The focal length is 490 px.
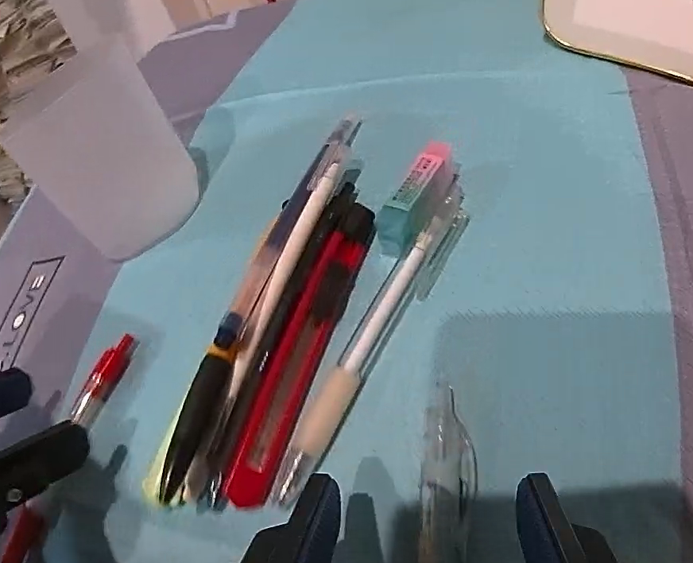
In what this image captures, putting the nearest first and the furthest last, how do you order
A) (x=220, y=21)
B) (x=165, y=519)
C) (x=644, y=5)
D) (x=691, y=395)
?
(x=691, y=395) → (x=165, y=519) → (x=644, y=5) → (x=220, y=21)

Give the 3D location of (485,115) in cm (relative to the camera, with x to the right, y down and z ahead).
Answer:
(6.6, -8.4, 22.7)

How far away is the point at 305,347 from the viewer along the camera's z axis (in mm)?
170

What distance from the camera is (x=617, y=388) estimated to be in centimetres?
13.4

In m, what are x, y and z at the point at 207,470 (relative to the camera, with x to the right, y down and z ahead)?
(-0.049, 0.061, 0.153)

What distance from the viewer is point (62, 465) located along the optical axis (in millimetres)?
146

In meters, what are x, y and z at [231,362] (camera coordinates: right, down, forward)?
(-0.040, 0.027, 0.166)

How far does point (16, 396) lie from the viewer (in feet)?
0.584

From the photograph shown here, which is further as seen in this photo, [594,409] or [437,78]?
[437,78]

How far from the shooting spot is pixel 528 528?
9.0 cm

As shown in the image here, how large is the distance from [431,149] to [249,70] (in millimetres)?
202

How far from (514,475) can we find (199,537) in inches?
4.19

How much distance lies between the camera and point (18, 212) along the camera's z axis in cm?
33.9

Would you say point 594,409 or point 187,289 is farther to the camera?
point 187,289

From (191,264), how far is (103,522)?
12.0 cm

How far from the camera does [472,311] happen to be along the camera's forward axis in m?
0.166

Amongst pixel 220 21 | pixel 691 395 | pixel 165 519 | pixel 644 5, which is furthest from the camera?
pixel 220 21

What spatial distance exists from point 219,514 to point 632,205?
0.195 meters

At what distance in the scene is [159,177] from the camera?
8.87 inches

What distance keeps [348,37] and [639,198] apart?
0.235m

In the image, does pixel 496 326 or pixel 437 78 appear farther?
pixel 437 78

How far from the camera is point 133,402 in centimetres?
18.8
